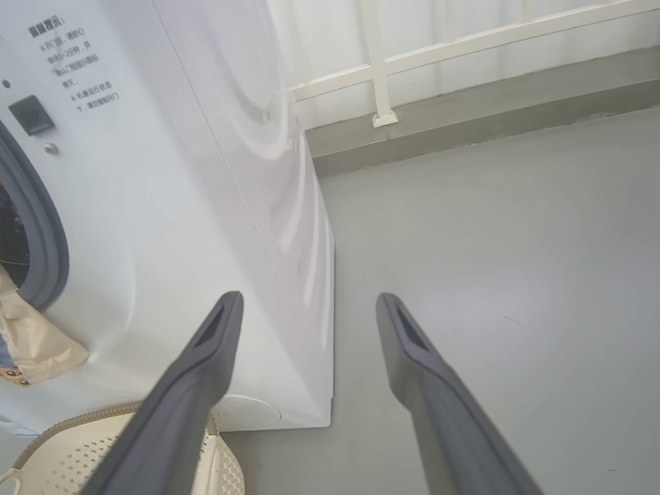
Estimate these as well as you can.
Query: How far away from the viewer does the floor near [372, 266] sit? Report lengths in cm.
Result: 72.3 cm.
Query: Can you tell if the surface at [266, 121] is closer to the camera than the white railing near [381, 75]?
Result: Yes.
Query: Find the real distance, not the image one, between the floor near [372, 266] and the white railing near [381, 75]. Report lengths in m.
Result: 0.631 m.
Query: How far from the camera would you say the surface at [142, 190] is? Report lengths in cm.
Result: 22.2 cm.
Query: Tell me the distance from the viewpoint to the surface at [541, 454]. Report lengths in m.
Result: 0.395 m.
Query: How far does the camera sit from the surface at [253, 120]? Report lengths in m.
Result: 0.352 m.
